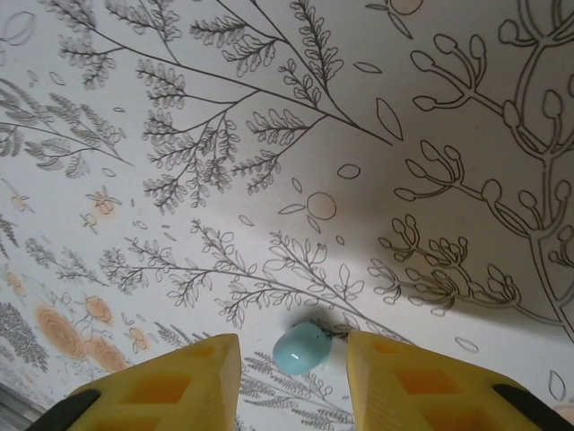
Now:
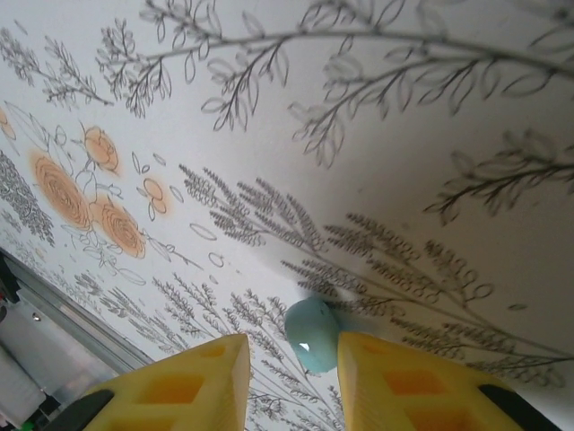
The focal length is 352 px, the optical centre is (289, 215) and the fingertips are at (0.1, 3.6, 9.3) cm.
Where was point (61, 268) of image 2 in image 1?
[50, 390]
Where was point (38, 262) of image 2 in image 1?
[26, 386]
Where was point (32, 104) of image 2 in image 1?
[45, 278]
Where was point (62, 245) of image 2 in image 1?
[55, 371]
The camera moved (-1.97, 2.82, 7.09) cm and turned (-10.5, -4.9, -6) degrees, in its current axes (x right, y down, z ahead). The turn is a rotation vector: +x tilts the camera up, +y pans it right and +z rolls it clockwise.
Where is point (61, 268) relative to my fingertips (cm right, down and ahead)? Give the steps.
Same point in image 1: (50, 390)
Lens distortion: small
Corrected for the turn = (50, 390) rotated by (10.5, 4.9, 6) degrees = (93, 288)
Shift in x = 93 − 61 = 32 px
Pixels from centre = 93 − 289 = -196 px
Depth = (focal length × move right − pixels from centre × move ahead) / shift = (352 × (-1.97) − (-196) × 7.09) / 32 = (-693.44 − (-1389.64)) / 32 = 696.2 / 32 = 21.8 cm
Right of the camera ≈ -14.3 cm
Down from the camera ≈ 3.4 cm
From the fingertips = (right, down, depth) − fingertips = (-14.3, 3.4, 21.8) − (0.1, 3.6, 9.3) = (-14.4, -0.2, 12.5) cm
Between the fingers? no
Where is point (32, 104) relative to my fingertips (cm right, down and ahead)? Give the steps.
Same point in image 1: (45, 278)
Lens distortion: small
Corrected for the turn = (45, 278) rotated by (10.5, 4.9, 6) degrees = (87, 189)
Shift in y = 189 − 104 = 85 px
Pixels from centre = 189 − 215 = -26 px
Depth = (focal length × move down − pixels from centre × move ahead) / shift = (352 × 2.82 − (-26) × 7.09) / 85 = (992.64 − (-184.34)) / 85 = 1176.98 / 85 = 13.8 cm
Right of the camera ≈ -10.2 cm
Down from the camera ≈ -4.4 cm
From the fingertips = (right, down, depth) − fingertips = (-10.2, -4.4, 13.8) − (0.1, 3.6, 9.3) = (-10.3, -8.0, 4.5) cm
Between the fingers? no
